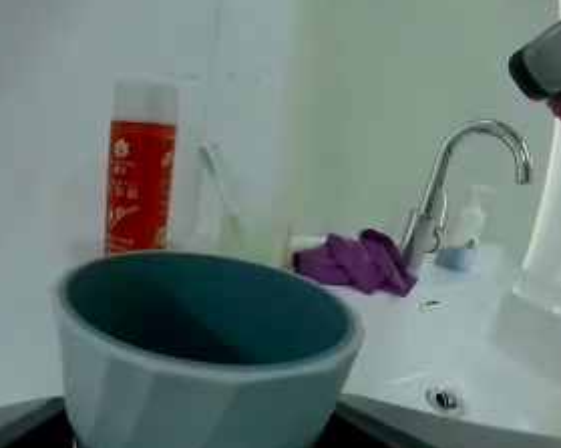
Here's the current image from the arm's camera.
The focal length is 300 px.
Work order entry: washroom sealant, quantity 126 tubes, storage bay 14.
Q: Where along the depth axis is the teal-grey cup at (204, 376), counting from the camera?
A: 3.7 cm.
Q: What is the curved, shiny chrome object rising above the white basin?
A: It is a faucet.
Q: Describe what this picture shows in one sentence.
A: A pale blue-grey faceted cup with a dark teal inside is in the foreground of a bathroom scene, with a red bottle, a toothbrush in a cup, a purple cloth and a white sink with a chrome faucet behind it.
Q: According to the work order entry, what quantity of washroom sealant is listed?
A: The listed quantity is 126 tubes.
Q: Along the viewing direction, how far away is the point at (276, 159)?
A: 40.8 cm.
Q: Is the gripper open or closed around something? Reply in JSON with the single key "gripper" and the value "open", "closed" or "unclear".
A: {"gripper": "unclear"}
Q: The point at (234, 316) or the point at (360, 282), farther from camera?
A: The point at (360, 282).
